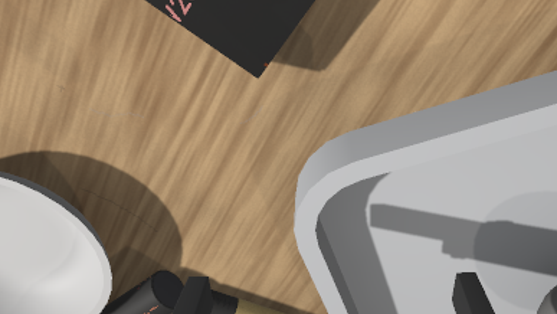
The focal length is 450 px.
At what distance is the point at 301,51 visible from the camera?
151 mm

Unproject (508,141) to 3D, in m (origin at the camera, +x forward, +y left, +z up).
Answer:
(0.159, -0.086, 0.006)

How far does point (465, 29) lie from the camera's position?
14.4cm

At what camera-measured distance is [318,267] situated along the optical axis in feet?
0.55

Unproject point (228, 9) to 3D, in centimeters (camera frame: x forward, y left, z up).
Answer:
(12.8, 1.3, 4.0)

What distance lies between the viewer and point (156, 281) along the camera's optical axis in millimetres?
193

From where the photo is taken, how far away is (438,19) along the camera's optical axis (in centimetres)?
14.3

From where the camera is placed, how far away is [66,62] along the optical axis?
16.0 centimetres

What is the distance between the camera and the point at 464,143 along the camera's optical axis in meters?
0.14

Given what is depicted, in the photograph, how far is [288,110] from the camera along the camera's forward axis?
0.532 feet

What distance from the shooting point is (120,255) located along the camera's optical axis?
20.1cm
